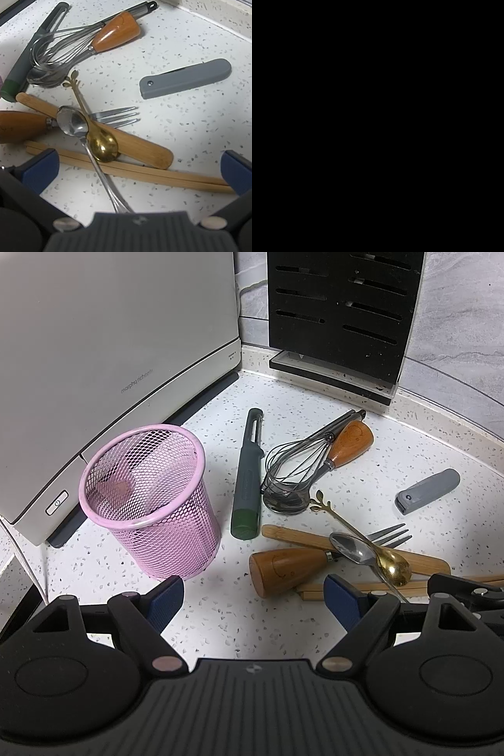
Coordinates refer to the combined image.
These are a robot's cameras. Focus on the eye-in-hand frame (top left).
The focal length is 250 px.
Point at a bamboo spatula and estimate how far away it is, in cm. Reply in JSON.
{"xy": [141, 145], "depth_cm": 22.2}
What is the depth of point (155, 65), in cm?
28.2
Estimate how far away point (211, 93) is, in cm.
25.5
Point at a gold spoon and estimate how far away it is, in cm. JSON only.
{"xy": [104, 143], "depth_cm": 21.9}
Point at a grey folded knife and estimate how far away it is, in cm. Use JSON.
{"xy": [184, 77], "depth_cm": 25.4}
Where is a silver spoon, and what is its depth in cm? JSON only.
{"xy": [74, 122], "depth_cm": 22.8}
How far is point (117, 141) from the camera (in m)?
0.223
